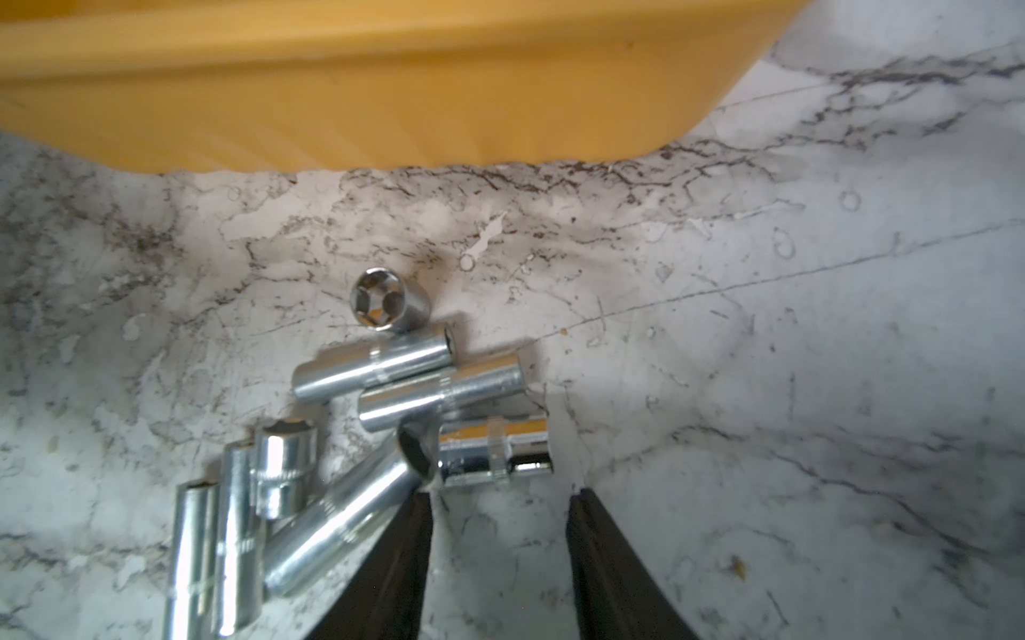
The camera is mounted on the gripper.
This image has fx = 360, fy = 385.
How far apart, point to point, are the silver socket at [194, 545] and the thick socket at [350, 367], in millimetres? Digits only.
64
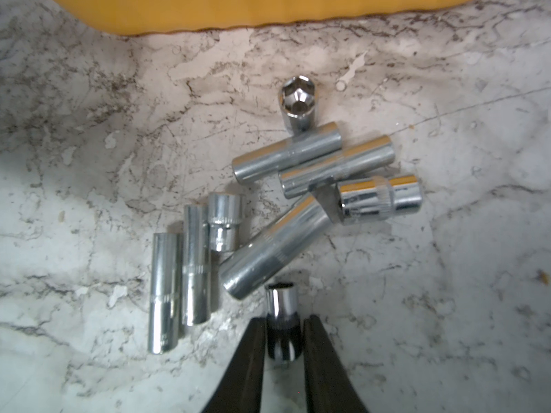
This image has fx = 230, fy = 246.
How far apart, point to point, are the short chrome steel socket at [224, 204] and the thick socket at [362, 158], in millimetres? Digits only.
61
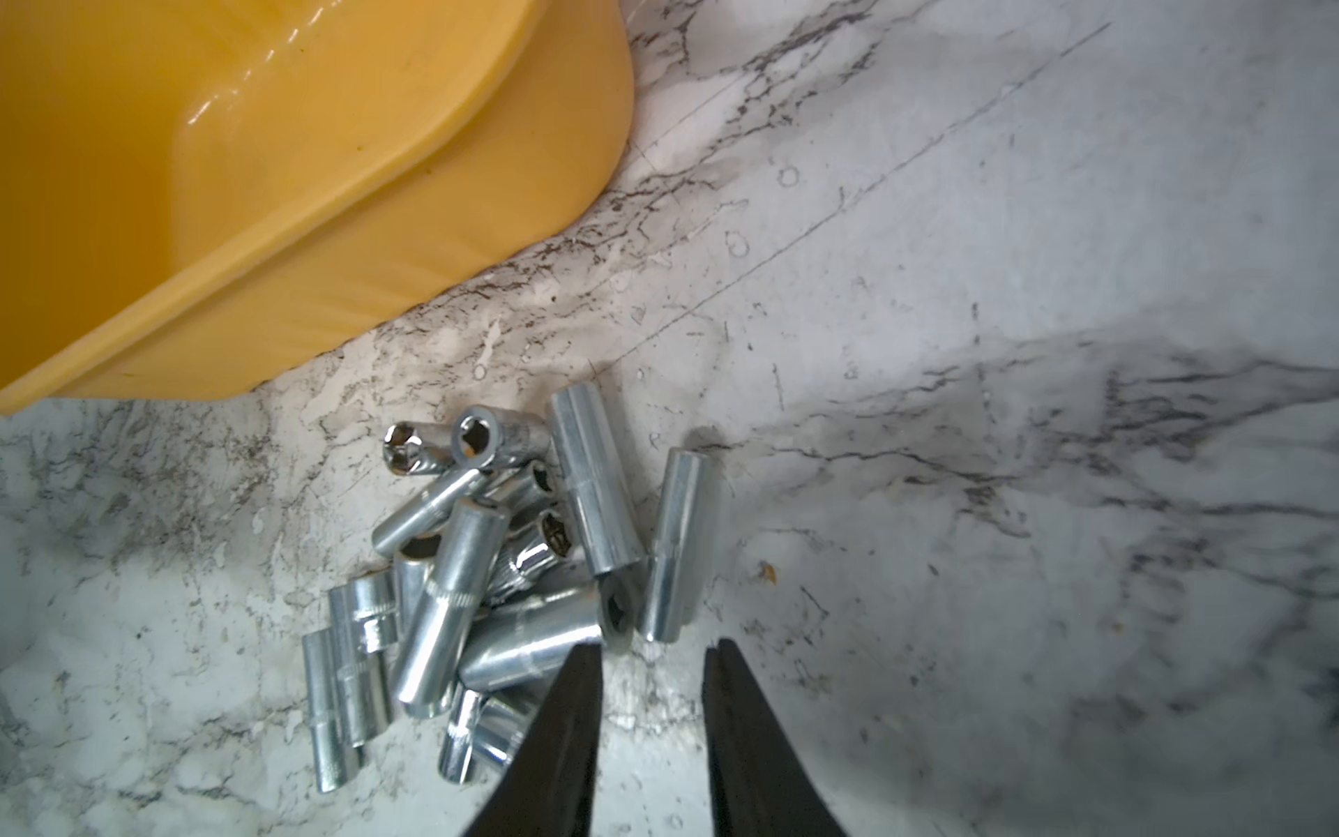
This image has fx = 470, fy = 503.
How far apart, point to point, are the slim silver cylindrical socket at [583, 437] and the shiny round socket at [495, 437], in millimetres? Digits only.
23
